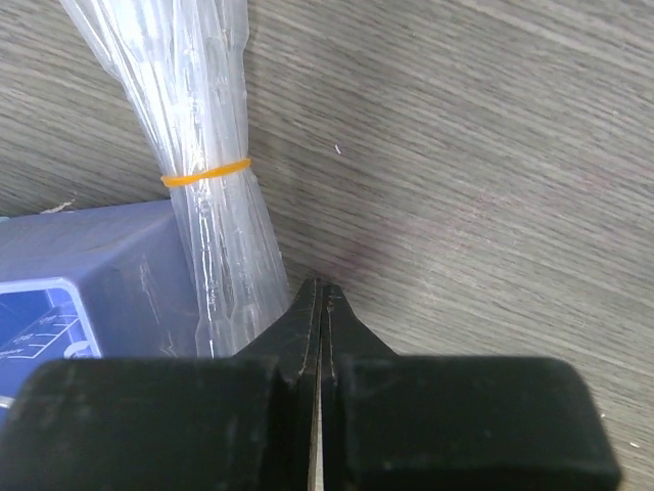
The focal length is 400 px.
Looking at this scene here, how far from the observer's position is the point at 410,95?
0.125 meters

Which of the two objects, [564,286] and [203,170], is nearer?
[203,170]

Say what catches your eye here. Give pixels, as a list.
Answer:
- orange band (209, 174)

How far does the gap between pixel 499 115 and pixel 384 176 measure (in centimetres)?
4.0

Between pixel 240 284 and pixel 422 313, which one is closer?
pixel 240 284

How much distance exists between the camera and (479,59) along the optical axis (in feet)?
0.394

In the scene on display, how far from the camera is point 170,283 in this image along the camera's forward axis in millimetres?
118

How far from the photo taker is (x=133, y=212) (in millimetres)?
133

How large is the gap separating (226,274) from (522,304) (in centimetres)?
10.8

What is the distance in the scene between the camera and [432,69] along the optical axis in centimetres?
12.2

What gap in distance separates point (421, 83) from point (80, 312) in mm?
111

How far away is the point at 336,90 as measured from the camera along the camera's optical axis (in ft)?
0.415

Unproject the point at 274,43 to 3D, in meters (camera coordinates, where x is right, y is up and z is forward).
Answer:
(-0.017, 0.062, 0.123)

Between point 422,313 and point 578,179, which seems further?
point 422,313

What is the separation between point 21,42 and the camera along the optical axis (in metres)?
0.129

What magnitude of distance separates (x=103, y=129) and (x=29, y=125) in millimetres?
27

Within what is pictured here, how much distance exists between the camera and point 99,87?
0.433ft

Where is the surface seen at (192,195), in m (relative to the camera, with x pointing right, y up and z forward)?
(-0.041, 0.015, 0.121)
